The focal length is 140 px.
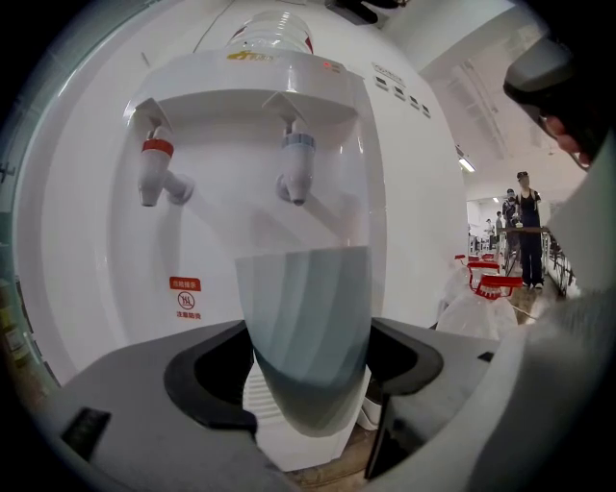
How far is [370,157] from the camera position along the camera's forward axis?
5.46 inches

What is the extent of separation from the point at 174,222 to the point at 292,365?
0.516 feet

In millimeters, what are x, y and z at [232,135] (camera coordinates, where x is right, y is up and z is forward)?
(-81, 117, 120)

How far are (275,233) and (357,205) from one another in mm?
99

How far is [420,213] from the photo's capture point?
35.1 cm

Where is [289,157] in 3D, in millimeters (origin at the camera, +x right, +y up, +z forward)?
(-14, 62, 90)

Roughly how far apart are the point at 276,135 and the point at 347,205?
11.0 cm

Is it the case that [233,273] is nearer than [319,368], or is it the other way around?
[319,368]

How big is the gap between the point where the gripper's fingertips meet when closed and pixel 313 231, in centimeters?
8.0

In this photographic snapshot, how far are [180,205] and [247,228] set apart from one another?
0.243ft

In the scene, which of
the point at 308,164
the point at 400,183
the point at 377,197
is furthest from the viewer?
the point at 400,183

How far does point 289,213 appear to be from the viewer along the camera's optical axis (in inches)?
5.62

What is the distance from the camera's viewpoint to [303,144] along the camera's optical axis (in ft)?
0.289

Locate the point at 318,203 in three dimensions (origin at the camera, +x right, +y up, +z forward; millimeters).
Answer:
(9, 46, 150)

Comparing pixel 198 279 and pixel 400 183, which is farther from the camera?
pixel 400 183

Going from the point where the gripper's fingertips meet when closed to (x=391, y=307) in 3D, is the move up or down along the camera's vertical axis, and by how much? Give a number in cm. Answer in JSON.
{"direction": "down", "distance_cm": 8.1}

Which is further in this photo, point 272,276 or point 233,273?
point 233,273

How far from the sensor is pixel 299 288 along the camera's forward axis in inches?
2.19

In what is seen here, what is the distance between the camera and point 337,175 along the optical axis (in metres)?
0.151

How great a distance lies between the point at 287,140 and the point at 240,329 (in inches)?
4.89

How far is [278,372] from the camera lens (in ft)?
0.210

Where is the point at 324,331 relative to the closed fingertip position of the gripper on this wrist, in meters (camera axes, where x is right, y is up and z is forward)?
(-0.001, 0.016, -0.052)

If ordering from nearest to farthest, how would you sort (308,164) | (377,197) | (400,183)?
(308,164)
(377,197)
(400,183)

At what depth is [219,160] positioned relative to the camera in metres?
0.120

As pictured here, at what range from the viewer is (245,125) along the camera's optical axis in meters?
0.122

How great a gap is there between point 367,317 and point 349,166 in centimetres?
15.0

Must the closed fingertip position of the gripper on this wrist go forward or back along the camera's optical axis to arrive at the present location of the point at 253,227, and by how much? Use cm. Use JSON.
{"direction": "forward", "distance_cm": 2.4}
